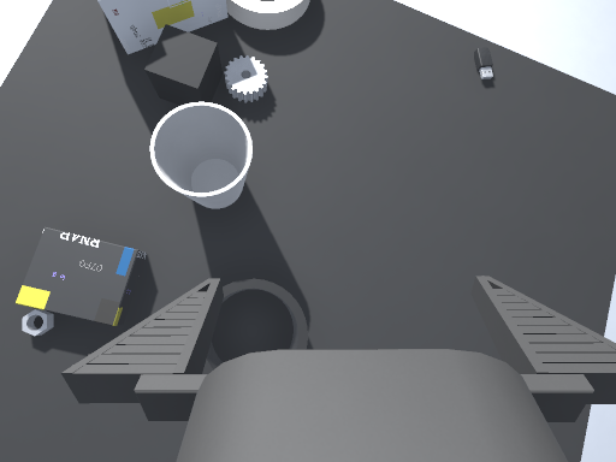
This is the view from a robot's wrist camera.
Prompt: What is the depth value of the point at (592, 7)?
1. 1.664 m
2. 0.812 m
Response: 1

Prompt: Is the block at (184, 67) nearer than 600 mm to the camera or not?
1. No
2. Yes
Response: 2

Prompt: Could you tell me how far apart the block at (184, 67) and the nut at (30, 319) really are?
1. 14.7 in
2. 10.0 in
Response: 2

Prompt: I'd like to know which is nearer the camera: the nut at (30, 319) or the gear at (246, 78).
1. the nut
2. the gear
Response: 1

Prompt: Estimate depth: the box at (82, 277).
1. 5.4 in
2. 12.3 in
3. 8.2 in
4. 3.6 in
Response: 2

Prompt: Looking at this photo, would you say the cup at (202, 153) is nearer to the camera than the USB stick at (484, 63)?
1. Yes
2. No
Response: 1

